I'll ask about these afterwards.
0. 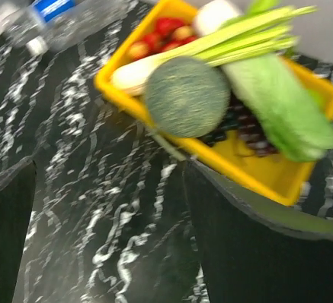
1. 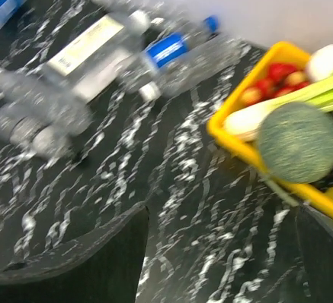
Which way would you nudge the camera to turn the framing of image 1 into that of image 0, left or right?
Right
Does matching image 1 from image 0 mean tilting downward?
No
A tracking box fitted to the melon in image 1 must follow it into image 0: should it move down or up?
Up
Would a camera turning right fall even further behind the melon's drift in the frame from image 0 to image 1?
No
